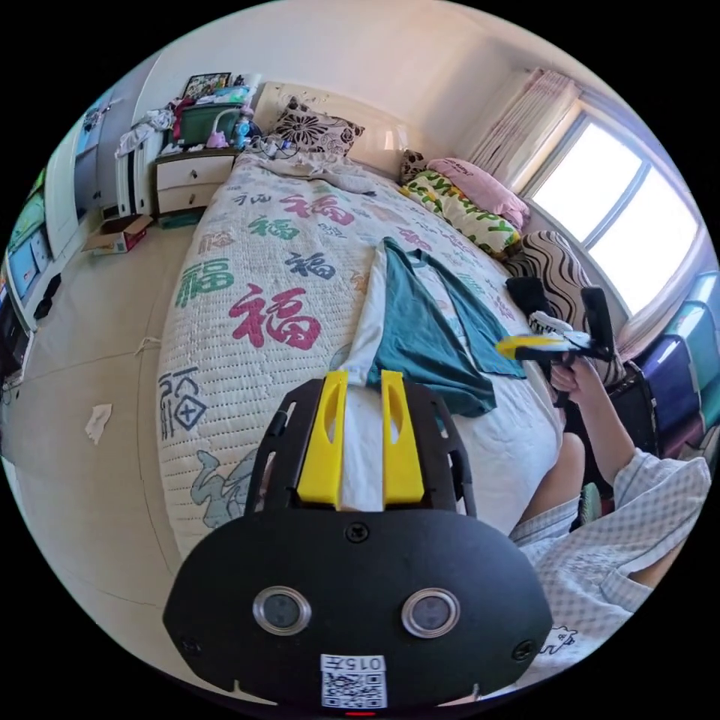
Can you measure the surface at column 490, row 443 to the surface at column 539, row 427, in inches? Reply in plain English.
The surface at column 490, row 443 and the surface at column 539, row 427 are 8.6 in apart.
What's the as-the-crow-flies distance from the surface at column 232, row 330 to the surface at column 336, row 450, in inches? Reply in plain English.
The 3D distance between the surface at column 232, row 330 and the surface at column 336, row 450 comes to 8.2 in.
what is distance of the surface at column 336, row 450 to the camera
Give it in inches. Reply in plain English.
The surface at column 336, row 450 sits 3.0 in from the camera.
